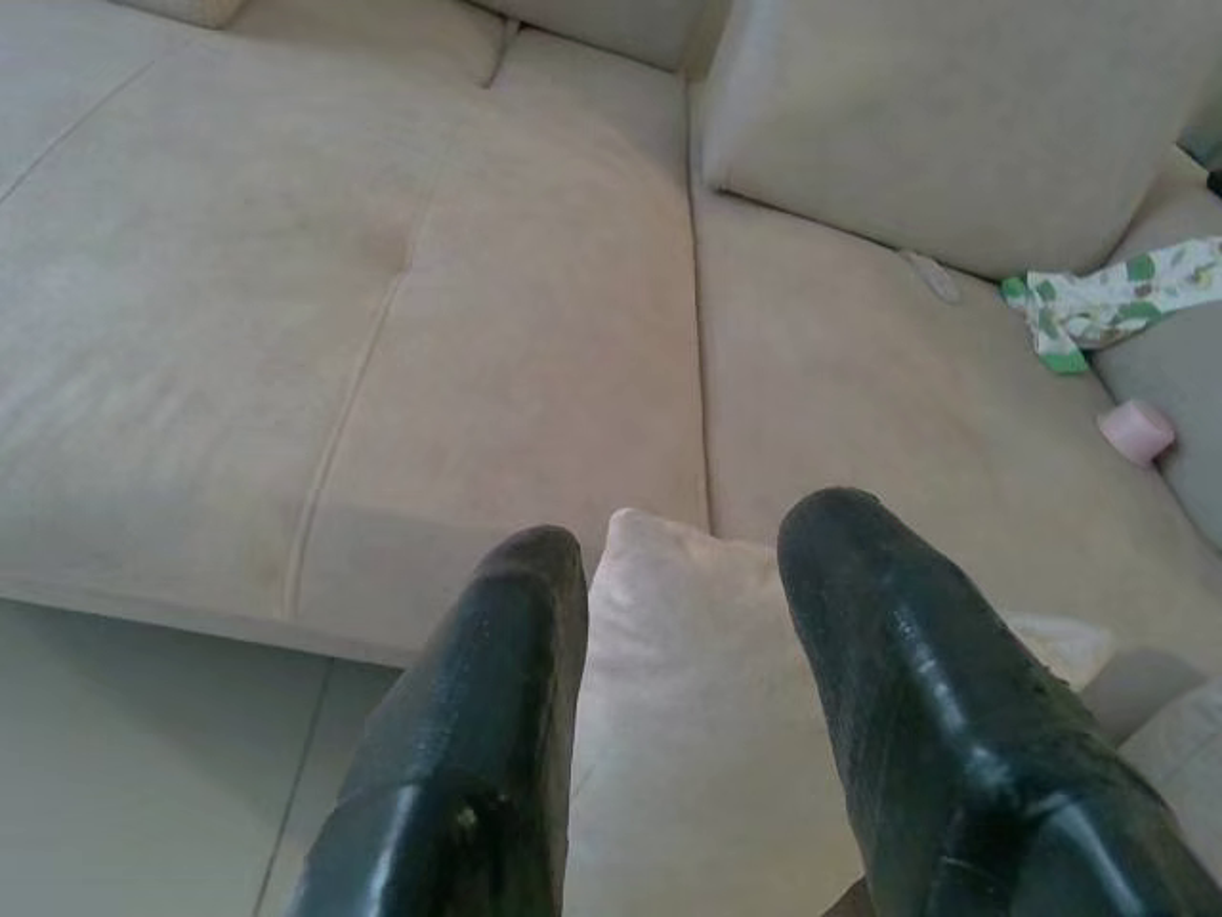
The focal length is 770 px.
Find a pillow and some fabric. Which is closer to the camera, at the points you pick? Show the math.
Pillow: pixel (707, 812), depth ≈ 40.3 cm
Fabric: pixel (990, 138), depth ≈ 93.0 cm
Depths: 40.3 < 93.0
Answer: pillow
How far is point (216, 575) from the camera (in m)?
0.50
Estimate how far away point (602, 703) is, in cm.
39.7
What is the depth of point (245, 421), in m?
0.51
